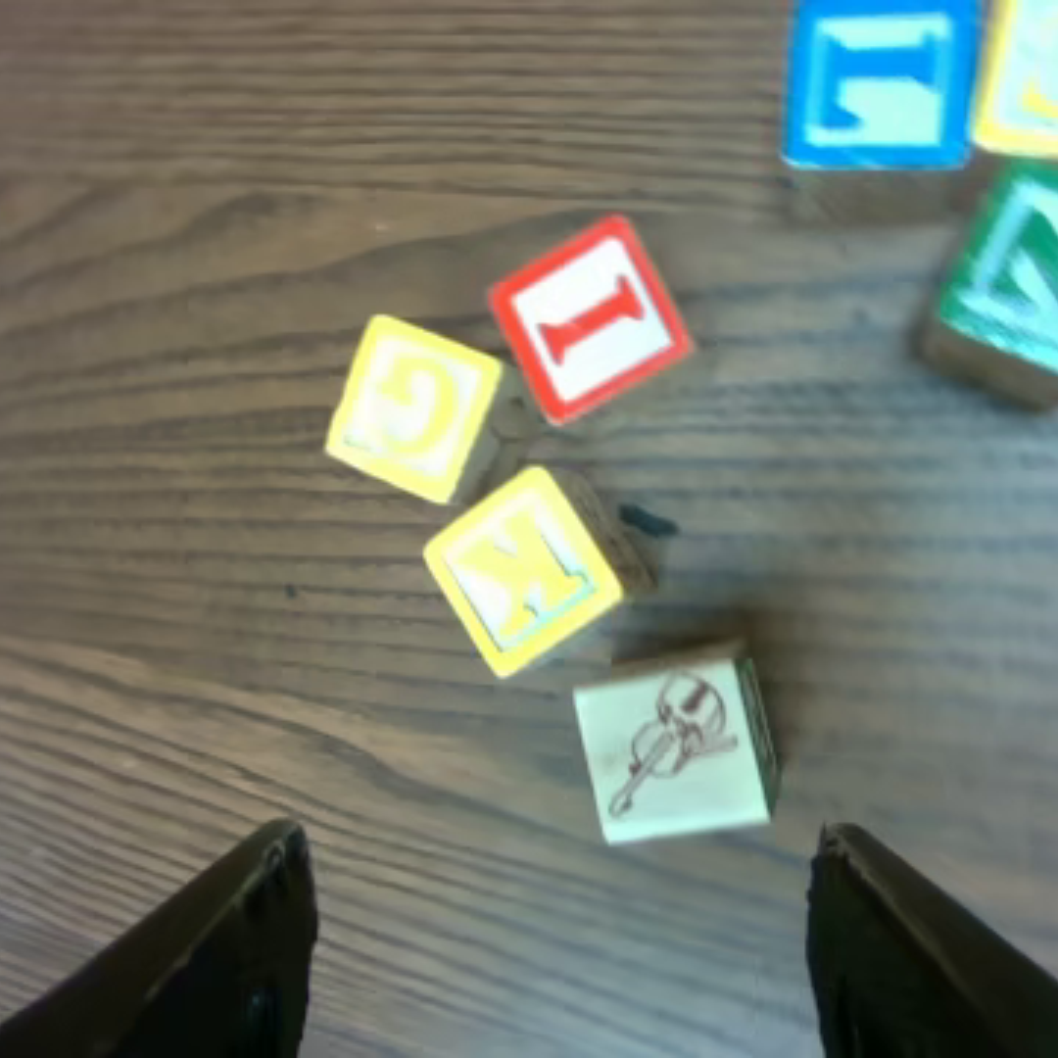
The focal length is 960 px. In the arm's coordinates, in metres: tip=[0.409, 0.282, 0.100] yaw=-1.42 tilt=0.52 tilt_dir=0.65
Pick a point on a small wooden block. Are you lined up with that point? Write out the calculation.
Small wooden block: at (671, 718)
Where the gripper would land: (671, 731)
Gap right in the image ≈ 0.000 m
Gap up in the image ≈ 0.002 m
Image right, in the arm's axes = (cos(yaw), sin(yaw)) = (cos(-1.42), sin(-1.42)) = (0.150, -0.989)
Image up, in the arm's axes = (-sin(yaw), cos(yaw)) = (0.989, 0.150)
Move = gap right * image right + gap up * image up = 0.000 * (0.150, -0.989) + 0.002 * (0.989, 0.150) = (0.002, 0.000) m
Target = tip + move = (0.409, 0.282) + (0.002, 0.000) = (0.411, 0.282) m
Length of the move = sqrt(0.002^2 + 0.000^2) = 0.002 m
Lined up (within 0.02 m)? 0.002 < 0.02, so yes
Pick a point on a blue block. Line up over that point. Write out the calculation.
Blue block: at (880, 69)
Where the gripper would land: (671, 731)
Gap right in the image ≈ 0.036 m
Gap up in the image ≈ 0.114 m
Image right, in the arm's axes = (cos(yaw), sin(yaw)) = (cos(-1.42), sin(-1.42)) = (0.150, -0.989)
Image up, in the arm's axes = (-sin(yaw), cos(yaw)) = (0.989, 0.150)
Move = gap right * image right + gap up * image up = 0.036 * (0.150, -0.989) + 0.114 * (0.989, 0.150) = (0.118, -0.019) m
Target = tip + move = (0.409, 0.282) + (0.118, -0.019) = (0.527, 0.263) m
Length of the move = sqrt(0.118^2 + (-0.019)^2) = 0.120 m
Lined up before the move (within 0.02 m)? 0.120 >= 0.02, so no
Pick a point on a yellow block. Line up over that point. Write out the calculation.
Yellow block: at (424, 380)
Where the gripper would land: (671, 731)
Gap right in the image ≈ -0.048 m
Gap up in the image ≈ 0.064 m
Image right, in the arm's axes = (cos(yaw), sin(yaw)) = (cos(-1.42), sin(-1.42)) = (0.150, -0.989)
Image up, in the arm's axes = (-sin(yaw), cos(yaw)) = (0.989, 0.150)
Move = gap right * image right + gap up * image up = -0.048 * (0.150, -0.989) + 0.064 * (0.989, 0.150) = (0.056, 0.057) m
Target = tip + move = (0.409, 0.282) + (0.056, 0.057) = (0.465, 0.339) m
Length of the move = sqrt(0.056^2 + 0.057^2) = 0.080 m
Lined up before the move (within 0.02 m)? 0.080 >= 0.02, so no
